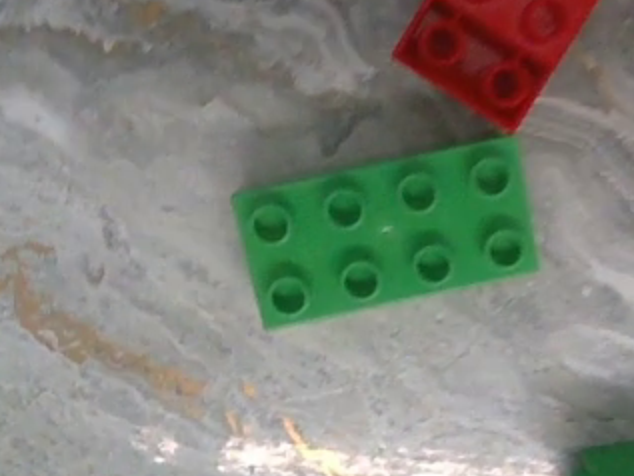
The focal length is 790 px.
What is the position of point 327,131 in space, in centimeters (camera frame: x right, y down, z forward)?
(0.3, -2.5, 18.9)

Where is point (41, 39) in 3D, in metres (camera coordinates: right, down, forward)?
(-0.062, -0.046, 0.189)

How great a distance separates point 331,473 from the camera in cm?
20.5

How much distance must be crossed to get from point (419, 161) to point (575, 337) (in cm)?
6.5

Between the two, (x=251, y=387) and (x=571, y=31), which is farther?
(x=251, y=387)

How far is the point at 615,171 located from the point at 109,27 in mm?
125

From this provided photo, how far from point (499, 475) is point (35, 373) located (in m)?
0.120

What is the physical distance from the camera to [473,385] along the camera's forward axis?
198 millimetres

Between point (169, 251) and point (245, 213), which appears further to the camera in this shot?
point (169, 251)

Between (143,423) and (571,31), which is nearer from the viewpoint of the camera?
(571,31)

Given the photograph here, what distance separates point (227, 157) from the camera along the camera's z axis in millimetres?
191

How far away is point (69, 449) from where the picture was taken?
0.682ft

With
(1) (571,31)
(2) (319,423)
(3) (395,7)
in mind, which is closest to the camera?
(1) (571,31)

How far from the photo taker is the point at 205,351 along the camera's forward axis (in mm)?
201

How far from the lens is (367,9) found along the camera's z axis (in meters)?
0.182

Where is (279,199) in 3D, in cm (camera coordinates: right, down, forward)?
(-0.8, -0.9, 17.4)

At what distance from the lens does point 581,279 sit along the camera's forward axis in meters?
0.191

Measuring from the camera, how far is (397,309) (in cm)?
19.6

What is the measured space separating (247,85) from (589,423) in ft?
0.398

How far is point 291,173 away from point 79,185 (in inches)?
1.97

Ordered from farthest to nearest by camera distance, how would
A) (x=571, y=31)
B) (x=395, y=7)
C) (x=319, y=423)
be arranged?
(x=319, y=423)
(x=395, y=7)
(x=571, y=31)

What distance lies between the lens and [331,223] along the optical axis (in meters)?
0.169
